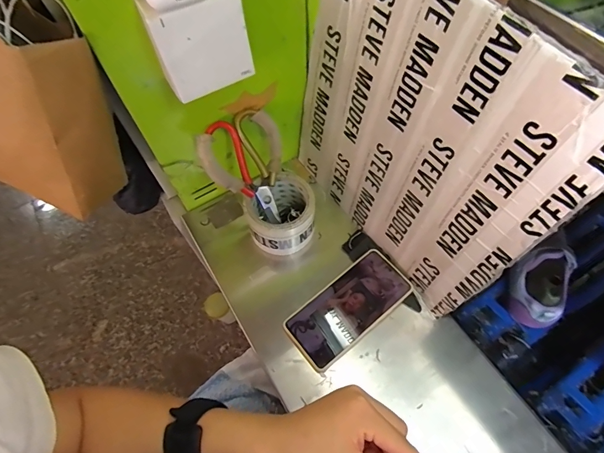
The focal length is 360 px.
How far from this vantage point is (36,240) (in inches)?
57.31

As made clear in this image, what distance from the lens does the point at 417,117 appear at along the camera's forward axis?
14.41 inches

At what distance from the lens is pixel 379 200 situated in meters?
0.485

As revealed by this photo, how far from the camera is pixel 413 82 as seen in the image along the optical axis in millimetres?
356

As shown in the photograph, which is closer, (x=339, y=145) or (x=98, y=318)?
(x=339, y=145)

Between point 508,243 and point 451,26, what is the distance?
0.641ft

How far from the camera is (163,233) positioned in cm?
146.8

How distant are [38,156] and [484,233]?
478 mm

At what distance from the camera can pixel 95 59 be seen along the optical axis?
0.337 m

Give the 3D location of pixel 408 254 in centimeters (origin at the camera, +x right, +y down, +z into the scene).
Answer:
(13.9, 3.7, 47.7)

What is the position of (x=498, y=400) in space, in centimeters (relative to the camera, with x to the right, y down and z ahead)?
(23.3, 20.6, 43.1)

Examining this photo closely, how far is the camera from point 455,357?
45.9 centimetres

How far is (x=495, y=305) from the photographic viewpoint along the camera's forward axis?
0.529 m

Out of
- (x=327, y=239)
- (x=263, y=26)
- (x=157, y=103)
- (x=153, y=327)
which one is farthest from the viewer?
(x=153, y=327)

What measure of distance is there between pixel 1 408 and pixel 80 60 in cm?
28.7

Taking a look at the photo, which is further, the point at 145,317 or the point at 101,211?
the point at 101,211

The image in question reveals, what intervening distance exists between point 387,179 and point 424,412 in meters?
0.283

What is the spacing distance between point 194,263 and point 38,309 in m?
0.553

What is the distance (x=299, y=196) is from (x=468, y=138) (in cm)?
27.2

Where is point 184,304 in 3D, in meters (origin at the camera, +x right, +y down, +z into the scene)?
(-0.415, 0.274, 1.287)

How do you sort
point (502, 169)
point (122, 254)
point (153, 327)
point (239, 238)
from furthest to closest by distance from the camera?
point (122, 254) → point (153, 327) → point (239, 238) → point (502, 169)

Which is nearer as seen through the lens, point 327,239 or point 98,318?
point 327,239

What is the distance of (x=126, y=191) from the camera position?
564 millimetres
